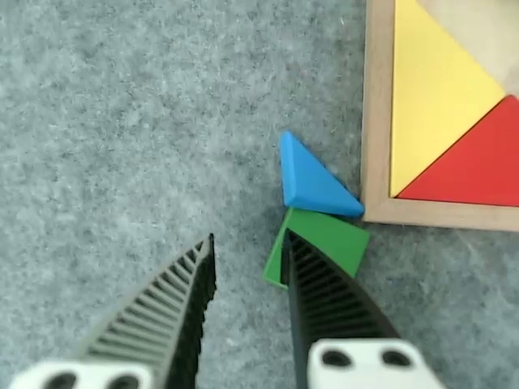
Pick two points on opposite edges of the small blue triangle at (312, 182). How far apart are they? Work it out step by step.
Actual size: about 2.3 cm
Edges: (289, 206), (326, 169)
Size in pixels = sqrt((326 - 289)^2 + (206 - 169)^2) = 52 px
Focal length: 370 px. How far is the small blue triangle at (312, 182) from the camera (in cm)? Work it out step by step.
Distance from the camera = focal length * actual size / size in pixels = 370 * 2.3 / 52 = 16.4 cm
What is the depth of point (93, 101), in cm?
16.8
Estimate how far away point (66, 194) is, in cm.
16.3
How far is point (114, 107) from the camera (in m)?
0.168
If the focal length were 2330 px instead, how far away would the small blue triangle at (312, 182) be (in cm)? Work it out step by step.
Distance from the camera = focal length * actual size / size in pixels = 2330 * 2.3 / 52 = 103.1 cm
